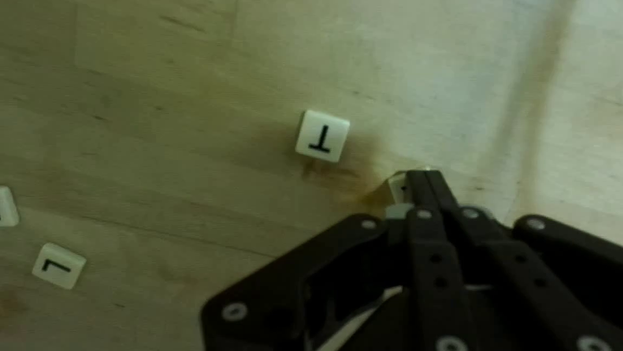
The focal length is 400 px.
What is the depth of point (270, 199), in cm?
17.7
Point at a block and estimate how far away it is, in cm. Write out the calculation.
Location: (58, 266)
Edges: (38, 257), (79, 275)
Size in the image = sqrt((79 - 38)^2 + (275 - 257)^2) = 45 px
Actual size: about 2.0 cm
Depth = focal length * actual size / size in the image = 400 * 2.0 / 45 = 17.8 cm
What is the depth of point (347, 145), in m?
0.168
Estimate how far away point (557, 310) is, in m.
0.078
